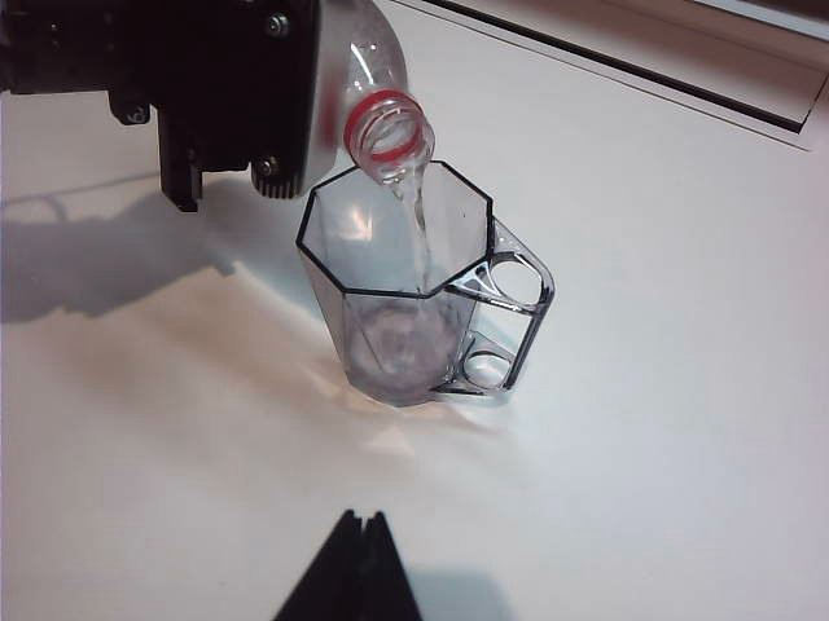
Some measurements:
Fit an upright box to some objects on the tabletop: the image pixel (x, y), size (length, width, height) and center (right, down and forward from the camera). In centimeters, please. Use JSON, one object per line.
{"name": "clear plastic cup", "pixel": [400, 334], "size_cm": [9.9, 6.7, 10.0], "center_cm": [0.6, -0.4, 27.3]}

